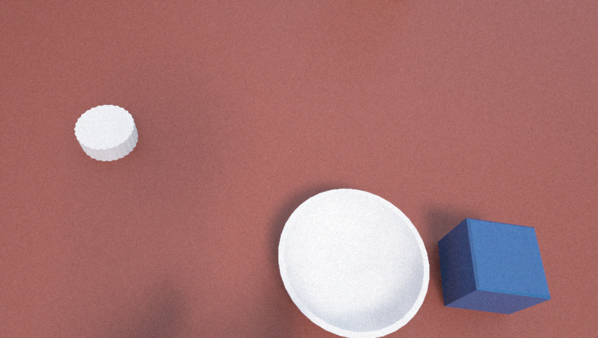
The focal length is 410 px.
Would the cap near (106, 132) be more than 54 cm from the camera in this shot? no
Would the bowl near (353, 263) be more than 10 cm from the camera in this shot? yes
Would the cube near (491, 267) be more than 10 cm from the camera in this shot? yes
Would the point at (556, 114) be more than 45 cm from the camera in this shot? no
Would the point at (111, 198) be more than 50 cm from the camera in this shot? no
